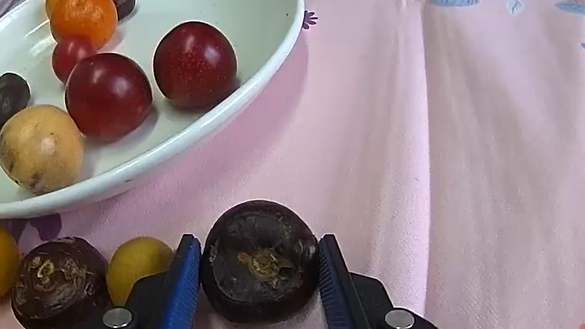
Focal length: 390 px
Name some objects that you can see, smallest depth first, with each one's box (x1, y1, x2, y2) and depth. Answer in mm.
yellow green fruit: [106, 236, 173, 305], 117 mm
red cherry tomato: [65, 53, 152, 143], 153 mm
red cherry tomato: [153, 21, 237, 110], 159 mm
red cherry tomato: [51, 34, 98, 84], 197 mm

